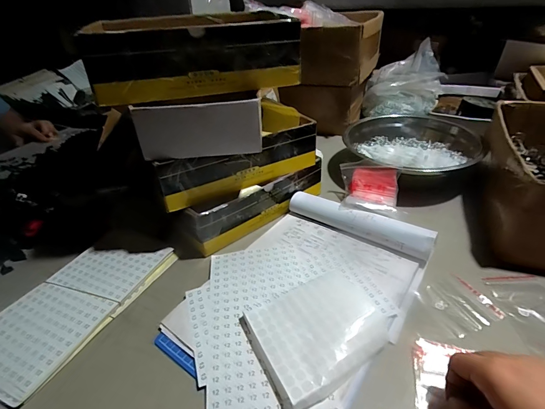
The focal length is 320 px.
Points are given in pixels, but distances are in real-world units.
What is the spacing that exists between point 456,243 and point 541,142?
0.30 m

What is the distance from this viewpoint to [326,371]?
0.30 meters

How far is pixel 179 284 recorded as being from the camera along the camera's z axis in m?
0.44

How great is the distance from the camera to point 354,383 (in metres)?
0.31

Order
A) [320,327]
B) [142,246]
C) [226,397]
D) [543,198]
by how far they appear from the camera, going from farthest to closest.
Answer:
[142,246], [543,198], [320,327], [226,397]

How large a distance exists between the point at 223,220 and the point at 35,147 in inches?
25.40

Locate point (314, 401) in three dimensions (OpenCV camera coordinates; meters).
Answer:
(0.038, 0.179, 0.290)

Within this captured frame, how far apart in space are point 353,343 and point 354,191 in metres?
0.28

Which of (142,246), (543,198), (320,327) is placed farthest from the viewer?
(142,246)

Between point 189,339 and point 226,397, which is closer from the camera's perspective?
point 226,397

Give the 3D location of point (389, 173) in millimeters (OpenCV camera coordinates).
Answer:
(190, -50, 519)

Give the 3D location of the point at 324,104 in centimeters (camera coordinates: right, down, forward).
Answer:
(12.2, -23.2, 74.5)

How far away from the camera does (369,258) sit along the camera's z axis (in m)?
0.44

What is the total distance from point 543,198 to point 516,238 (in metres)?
0.06

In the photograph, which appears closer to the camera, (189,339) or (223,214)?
(189,339)

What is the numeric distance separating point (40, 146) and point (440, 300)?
3.005ft

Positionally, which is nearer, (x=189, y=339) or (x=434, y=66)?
(x=189, y=339)

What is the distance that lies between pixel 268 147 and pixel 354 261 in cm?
20.0

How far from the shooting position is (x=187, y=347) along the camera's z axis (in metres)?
0.35

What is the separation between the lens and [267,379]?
0.32 metres

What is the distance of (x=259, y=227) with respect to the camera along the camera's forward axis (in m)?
0.51

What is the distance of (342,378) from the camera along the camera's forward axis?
30.7 cm

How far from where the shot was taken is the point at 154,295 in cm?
42.2
